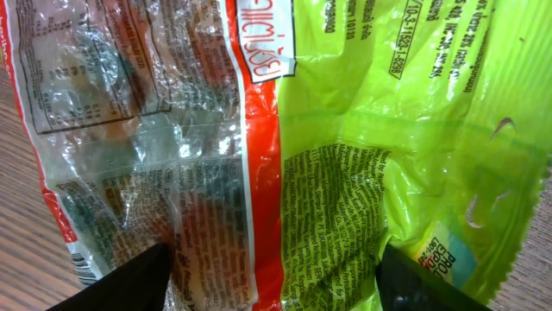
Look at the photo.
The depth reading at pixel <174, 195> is nine centimetres.
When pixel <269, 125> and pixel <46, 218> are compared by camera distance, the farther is pixel <46, 218>.
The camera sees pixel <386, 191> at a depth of nine centimetres.
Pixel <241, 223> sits eight centimetres from the camera.
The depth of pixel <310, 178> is nine centimetres.
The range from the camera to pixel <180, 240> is nine centimetres.
